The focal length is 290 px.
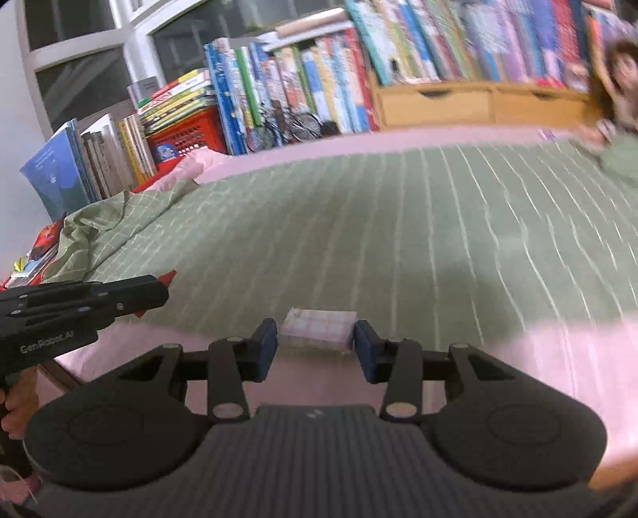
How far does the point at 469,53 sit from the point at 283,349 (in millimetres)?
652

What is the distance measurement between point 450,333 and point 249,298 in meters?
0.15

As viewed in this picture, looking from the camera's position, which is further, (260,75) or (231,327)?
(260,75)

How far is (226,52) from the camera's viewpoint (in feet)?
1.73

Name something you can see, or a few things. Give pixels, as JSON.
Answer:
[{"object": "red scrap", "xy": [166, 278]}]

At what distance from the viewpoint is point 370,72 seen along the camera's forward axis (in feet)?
1.67

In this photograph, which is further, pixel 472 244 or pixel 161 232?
pixel 161 232

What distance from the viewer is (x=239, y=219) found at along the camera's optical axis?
1.173ft

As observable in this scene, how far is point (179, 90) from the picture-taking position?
591 millimetres

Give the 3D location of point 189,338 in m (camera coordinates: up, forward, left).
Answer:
(-0.067, 0.213, 0.100)

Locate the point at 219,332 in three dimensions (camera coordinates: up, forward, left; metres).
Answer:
(-0.060, 0.212, 0.073)

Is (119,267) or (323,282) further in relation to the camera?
(119,267)

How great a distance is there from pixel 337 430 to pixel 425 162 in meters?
0.38

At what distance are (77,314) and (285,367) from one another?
0.421 ft

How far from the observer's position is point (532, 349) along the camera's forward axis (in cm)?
13.2

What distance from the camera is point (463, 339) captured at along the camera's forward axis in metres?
0.16

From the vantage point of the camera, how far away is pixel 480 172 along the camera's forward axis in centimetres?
31.3

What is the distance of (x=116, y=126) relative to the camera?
55.9 cm
